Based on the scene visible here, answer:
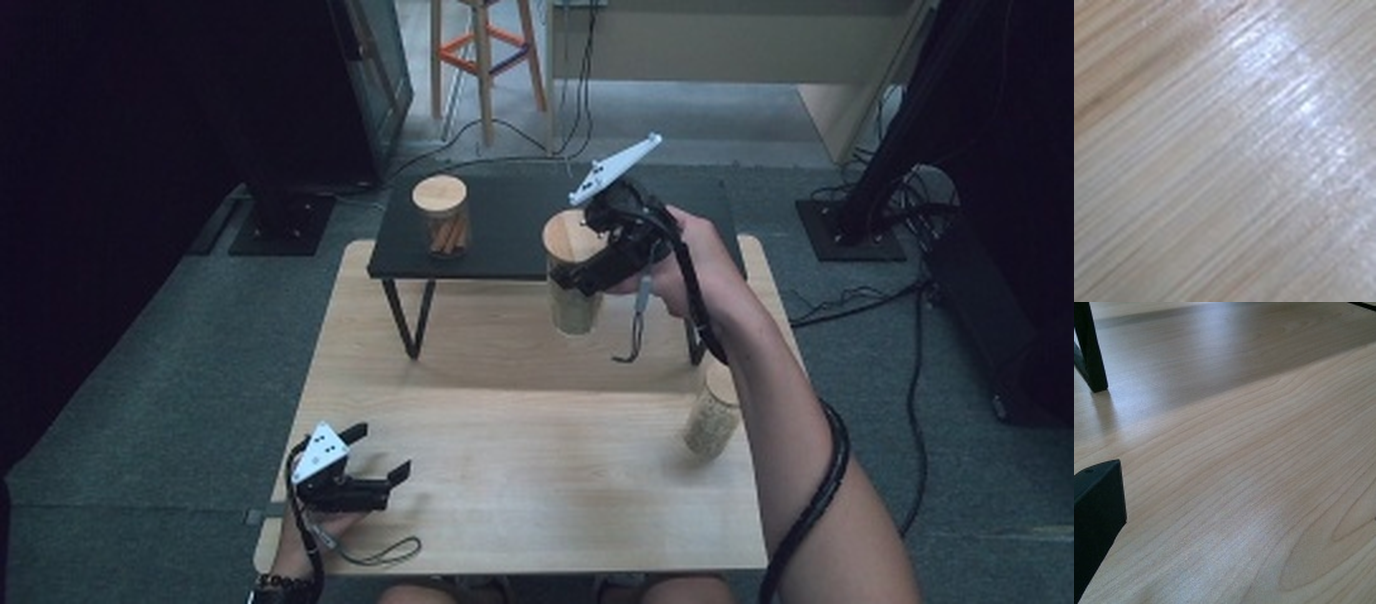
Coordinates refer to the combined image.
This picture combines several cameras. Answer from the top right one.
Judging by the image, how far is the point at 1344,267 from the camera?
66 millimetres

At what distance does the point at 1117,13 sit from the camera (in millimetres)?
73

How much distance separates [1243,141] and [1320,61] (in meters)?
0.013

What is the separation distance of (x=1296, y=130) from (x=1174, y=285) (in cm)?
2.1

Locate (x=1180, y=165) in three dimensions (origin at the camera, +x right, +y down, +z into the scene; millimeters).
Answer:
(-5, 1, 68)

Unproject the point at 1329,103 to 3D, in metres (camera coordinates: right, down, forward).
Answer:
(0.011, -0.005, 0.072)

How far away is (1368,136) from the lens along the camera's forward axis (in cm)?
7.1

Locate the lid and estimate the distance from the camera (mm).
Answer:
[1260,151], 69 mm

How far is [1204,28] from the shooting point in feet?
0.241

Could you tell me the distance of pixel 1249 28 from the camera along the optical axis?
7.4 cm

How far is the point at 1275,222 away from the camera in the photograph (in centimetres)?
6.7

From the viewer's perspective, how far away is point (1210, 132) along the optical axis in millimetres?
69

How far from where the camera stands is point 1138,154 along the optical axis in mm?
68
